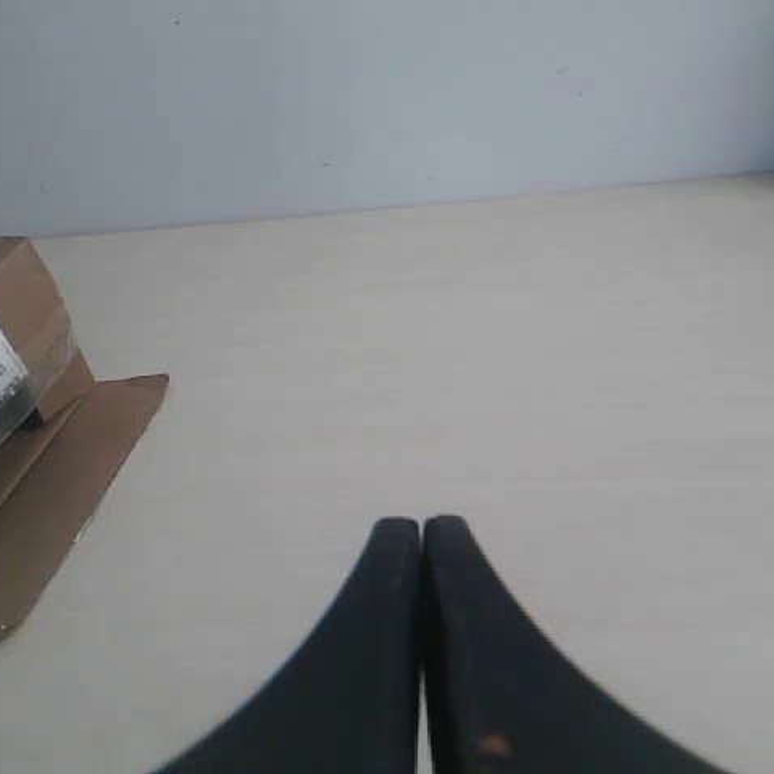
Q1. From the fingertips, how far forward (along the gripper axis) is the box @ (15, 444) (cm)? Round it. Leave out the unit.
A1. 31

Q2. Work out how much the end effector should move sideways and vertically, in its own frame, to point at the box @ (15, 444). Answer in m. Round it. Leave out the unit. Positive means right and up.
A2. (-0.22, -0.13)

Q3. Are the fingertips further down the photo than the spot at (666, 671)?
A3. no

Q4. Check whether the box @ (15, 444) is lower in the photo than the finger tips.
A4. no

